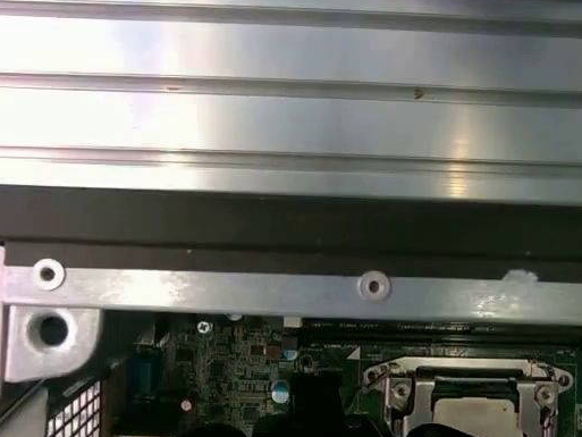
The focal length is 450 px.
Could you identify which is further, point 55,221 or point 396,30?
point 396,30

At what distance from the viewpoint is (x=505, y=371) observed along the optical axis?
0.217 metres

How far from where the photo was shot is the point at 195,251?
0.069m

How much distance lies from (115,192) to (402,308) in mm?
47

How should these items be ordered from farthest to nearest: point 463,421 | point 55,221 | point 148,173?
point 148,173
point 463,421
point 55,221

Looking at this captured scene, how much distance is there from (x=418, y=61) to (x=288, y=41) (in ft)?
0.236

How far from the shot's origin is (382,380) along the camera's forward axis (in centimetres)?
21.6

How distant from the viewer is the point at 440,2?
0.248 metres

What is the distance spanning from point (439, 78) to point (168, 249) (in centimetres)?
22.2

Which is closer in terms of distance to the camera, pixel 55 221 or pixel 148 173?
pixel 55 221

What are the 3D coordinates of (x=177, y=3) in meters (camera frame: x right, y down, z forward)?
(-0.062, -0.117, 0.243)

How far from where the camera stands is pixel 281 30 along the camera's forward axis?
24.6 centimetres

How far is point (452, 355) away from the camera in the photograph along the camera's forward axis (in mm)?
218

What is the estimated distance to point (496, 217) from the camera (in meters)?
0.069

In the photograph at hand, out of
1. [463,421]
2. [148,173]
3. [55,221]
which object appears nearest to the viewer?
[55,221]

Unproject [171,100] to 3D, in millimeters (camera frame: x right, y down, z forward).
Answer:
(-64, -64, 242)

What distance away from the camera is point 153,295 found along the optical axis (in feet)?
0.225

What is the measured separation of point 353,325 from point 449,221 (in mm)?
157

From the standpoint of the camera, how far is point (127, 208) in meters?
0.068

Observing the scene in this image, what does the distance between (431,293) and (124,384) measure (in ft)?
0.563

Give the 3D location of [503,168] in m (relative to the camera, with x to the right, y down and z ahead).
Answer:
(0.117, -0.028, 0.250)

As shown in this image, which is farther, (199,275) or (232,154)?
(232,154)

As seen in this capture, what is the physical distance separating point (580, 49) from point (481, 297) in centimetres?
24.8
